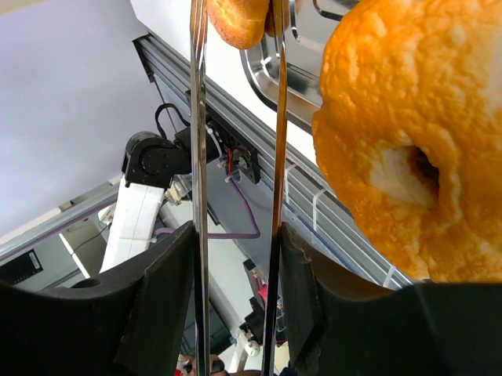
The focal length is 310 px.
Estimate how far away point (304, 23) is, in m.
0.19
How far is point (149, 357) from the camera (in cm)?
7.8
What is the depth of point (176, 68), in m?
0.53
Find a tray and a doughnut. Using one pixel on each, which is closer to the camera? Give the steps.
Tray: at (314, 19), depth: about 18.5 cm
Doughnut: at (238, 19), depth: about 21.0 cm
Comparison: 18.5 < 21.0
Closer: tray
